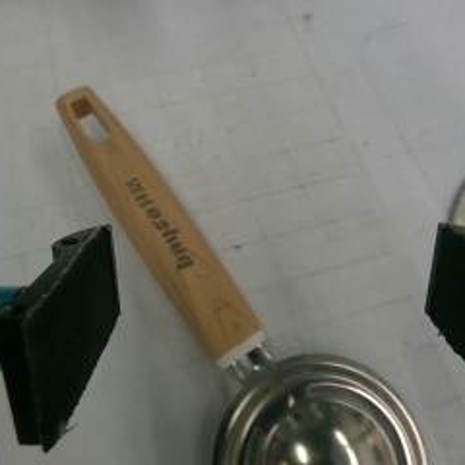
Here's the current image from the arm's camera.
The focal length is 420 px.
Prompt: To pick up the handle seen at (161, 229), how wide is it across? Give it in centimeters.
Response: 2.0 centimeters

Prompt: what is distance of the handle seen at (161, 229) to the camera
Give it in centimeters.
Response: 14.6 centimeters

